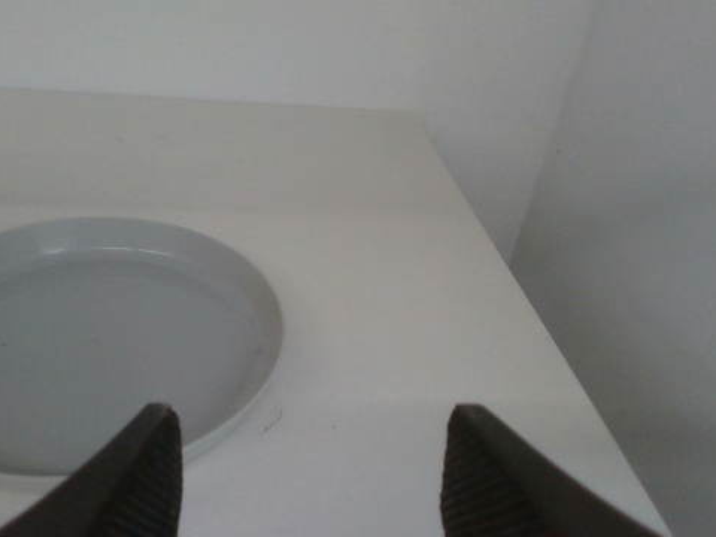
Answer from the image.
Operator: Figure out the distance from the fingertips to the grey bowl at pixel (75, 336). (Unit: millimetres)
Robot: 246 mm from the fingertips.
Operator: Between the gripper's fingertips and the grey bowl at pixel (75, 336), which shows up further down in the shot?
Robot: In the shot, the gripper's fingertips appear further down.
